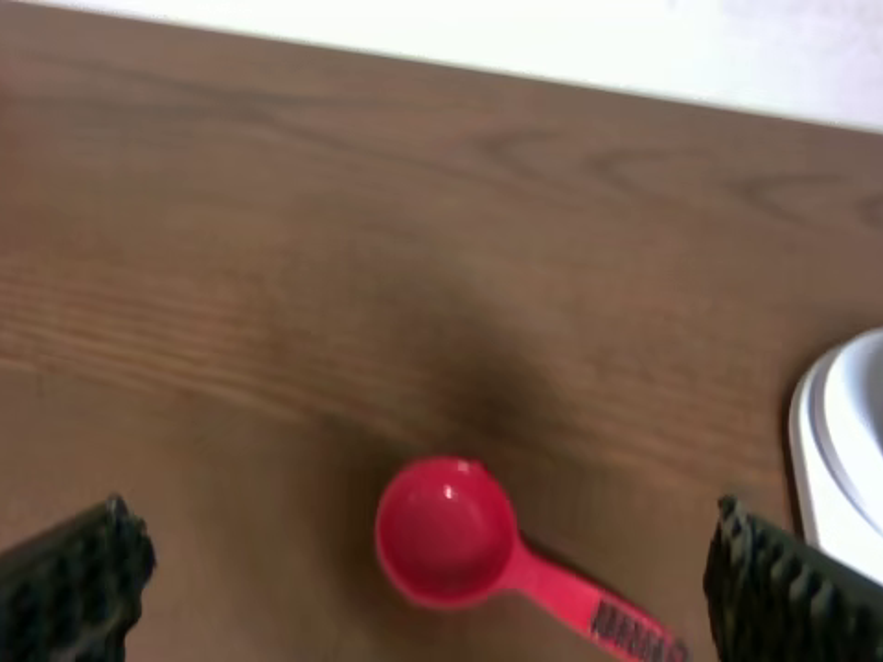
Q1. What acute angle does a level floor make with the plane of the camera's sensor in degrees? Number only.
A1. 34

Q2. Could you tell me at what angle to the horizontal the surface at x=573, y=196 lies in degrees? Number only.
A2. 0

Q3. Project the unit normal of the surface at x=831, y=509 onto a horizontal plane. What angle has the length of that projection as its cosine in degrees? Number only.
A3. 80

